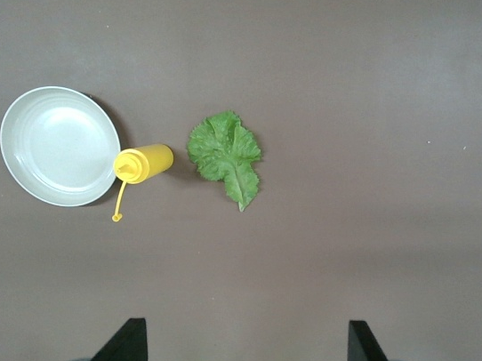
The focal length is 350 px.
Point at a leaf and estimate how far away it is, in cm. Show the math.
Position in the image: (222, 148)
Edges: (199, 125), (257, 183)
Span in the image = √((257 - 199)² + (183 - 125)²) = 82 px
Physical span ≈ 13.8 cm
Depth = focal length × physical span / span in the image = 350 × 13.8 / 82 = 58.9 cm
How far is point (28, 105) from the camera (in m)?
0.564
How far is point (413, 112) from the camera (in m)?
0.586
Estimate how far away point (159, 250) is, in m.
0.637
